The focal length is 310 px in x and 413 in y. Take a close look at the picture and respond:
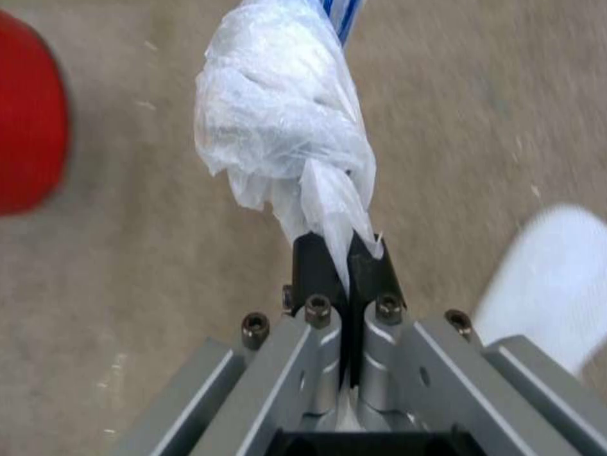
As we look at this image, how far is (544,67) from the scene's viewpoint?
0.42 m

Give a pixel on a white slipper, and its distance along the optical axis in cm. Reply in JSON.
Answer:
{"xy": [547, 273], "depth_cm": 35.6}

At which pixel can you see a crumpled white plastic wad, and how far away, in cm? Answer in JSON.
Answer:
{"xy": [285, 125], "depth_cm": 10.9}

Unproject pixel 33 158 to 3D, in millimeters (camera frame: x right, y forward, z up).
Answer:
(-373, 432, 72)

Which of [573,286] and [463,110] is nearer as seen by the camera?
[573,286]

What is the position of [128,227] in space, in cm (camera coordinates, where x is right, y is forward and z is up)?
(-24.8, 44.2, 0.0)

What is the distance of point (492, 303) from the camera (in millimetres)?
358

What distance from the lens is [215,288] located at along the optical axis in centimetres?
41.1

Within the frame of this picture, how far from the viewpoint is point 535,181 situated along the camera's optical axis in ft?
1.29

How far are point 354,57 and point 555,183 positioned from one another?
0.954 feet

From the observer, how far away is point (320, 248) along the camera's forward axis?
0.368 ft

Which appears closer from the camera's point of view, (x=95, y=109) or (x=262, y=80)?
(x=262, y=80)

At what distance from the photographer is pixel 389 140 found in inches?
16.78

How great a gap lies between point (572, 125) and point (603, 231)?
110 millimetres

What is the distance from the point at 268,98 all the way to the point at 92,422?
435 millimetres

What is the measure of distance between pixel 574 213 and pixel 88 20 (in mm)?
750

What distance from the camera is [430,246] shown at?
392mm

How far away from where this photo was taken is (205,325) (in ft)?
1.32

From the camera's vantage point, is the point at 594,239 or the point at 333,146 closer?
the point at 333,146
